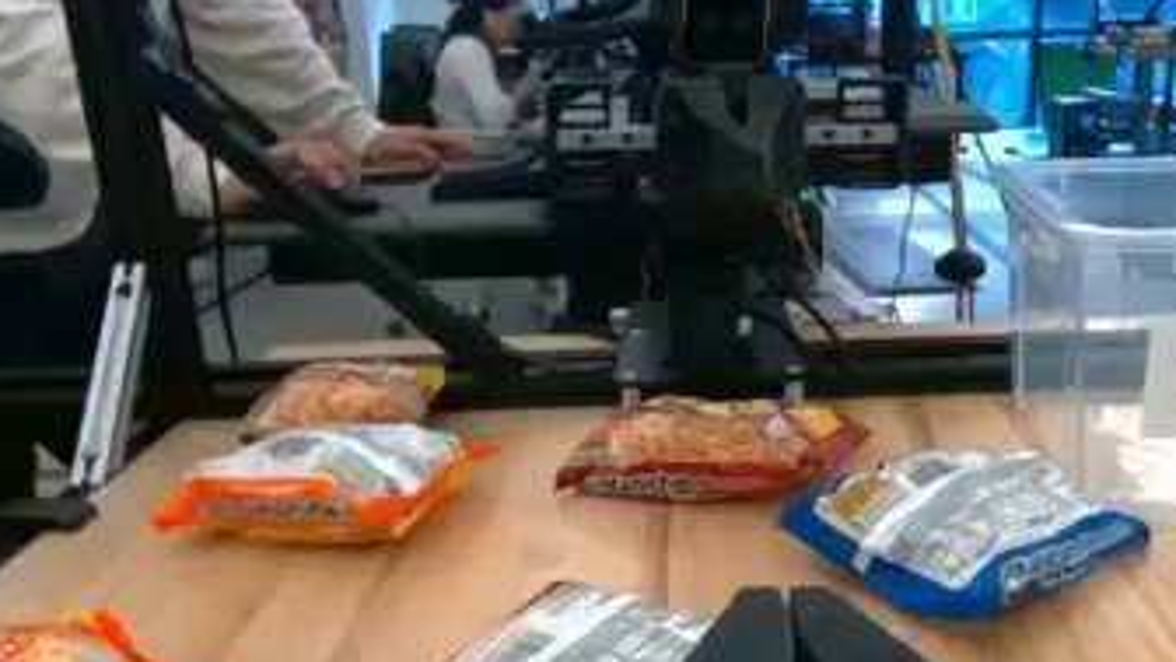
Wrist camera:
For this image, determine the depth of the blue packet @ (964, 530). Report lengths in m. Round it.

Approximately 0.49m.

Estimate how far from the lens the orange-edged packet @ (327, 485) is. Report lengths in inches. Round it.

Around 22in.

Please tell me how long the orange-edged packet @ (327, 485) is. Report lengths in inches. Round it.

around 6in

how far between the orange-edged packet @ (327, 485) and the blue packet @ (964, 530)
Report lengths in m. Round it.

roughly 0.30m

